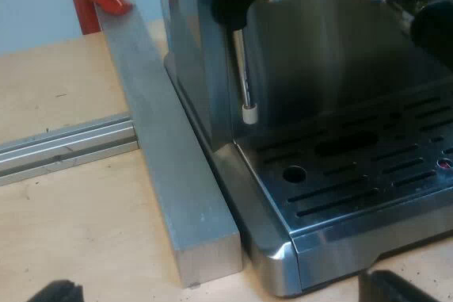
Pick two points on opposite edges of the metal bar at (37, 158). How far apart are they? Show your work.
Real size: about 4.1 cm
Opposite edges: (32, 137), (42, 173)
Size in the image = sqrt((42 - 32)^2 + (173 - 137)^2) = 37 px
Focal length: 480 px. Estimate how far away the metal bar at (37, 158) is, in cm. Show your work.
Depth = focal length * real size / size in the image = 480 * 4.1 / 37 = 53.2 cm
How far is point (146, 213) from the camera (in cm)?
45.0
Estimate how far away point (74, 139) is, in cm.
49.6
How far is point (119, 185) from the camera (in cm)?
48.0
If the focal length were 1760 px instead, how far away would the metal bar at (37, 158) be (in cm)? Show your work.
Depth = focal length * real size / size in the image = 1760 * 4.1 / 37 = 195.0 cm
